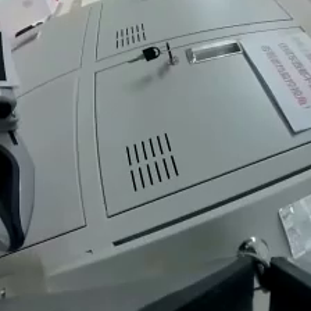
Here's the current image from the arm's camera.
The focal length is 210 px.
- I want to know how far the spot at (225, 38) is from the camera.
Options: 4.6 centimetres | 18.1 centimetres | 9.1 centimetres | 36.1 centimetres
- 36.1 centimetres
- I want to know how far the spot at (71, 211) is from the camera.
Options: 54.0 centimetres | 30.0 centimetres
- 30.0 centimetres
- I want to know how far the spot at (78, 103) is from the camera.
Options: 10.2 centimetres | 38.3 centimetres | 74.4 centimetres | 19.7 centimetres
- 38.3 centimetres
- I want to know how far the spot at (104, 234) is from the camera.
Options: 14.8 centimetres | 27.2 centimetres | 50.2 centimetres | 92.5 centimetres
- 27.2 centimetres
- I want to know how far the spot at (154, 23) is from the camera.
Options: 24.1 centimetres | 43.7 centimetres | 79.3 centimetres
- 43.7 centimetres
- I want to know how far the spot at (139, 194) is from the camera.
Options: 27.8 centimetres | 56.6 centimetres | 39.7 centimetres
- 27.8 centimetres
